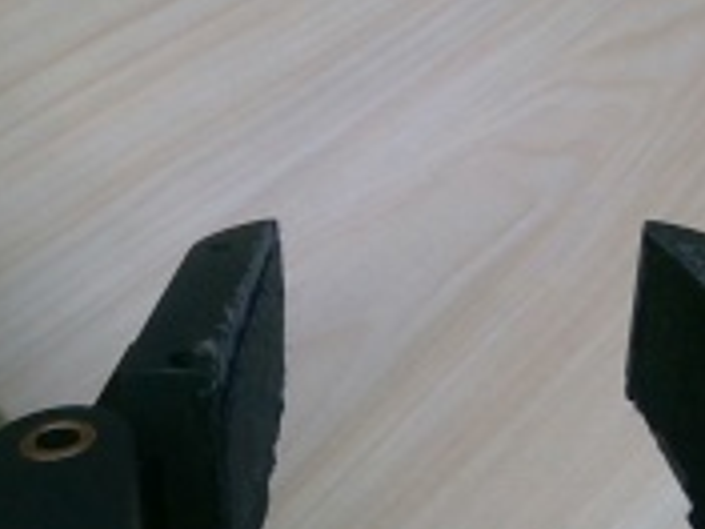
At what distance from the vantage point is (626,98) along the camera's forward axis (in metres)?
0.304

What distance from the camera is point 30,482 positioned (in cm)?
6.5

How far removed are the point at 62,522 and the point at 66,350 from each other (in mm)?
197

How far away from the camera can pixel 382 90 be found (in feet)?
0.967

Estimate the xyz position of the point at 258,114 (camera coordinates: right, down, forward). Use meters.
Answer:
(-0.031, -0.049, 0.285)

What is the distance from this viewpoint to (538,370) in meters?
0.260

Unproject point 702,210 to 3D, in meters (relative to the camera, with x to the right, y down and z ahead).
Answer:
(0.118, -0.018, 0.288)

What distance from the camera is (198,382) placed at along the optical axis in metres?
0.073

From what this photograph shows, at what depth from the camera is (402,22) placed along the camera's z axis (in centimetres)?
30.7

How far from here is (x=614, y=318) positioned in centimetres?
26.9

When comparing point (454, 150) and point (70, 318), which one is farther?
point (454, 150)

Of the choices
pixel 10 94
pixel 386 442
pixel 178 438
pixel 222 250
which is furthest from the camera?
pixel 10 94

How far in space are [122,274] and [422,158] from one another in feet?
0.334

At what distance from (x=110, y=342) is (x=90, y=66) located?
96 millimetres

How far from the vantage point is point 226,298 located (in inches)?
3.35

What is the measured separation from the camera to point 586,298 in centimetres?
27.1

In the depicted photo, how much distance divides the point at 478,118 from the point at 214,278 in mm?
218

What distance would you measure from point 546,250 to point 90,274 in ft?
0.460

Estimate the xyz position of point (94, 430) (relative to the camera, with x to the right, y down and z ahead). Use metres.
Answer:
(-0.021, 0.013, 0.070)

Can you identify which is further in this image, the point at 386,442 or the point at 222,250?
the point at 386,442

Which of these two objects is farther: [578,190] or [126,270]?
[578,190]

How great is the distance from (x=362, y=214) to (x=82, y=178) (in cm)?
8.7

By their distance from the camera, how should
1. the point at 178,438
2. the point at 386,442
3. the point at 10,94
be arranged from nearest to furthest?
the point at 178,438 < the point at 386,442 < the point at 10,94
